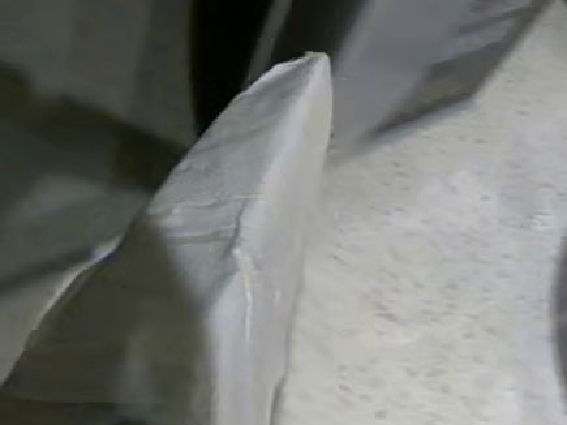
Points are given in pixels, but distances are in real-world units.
The direct distance between the spot at pixel (288, 31) and the spot at pixel (481, 338) works out to 18.2 cm.
Ranking the spot at pixel (288, 31) and the spot at pixel (481, 338) by depth, the farther comes out as the spot at pixel (481, 338).
The distance between the lens and the spot at pixel (347, 316) is 32.3 cm.
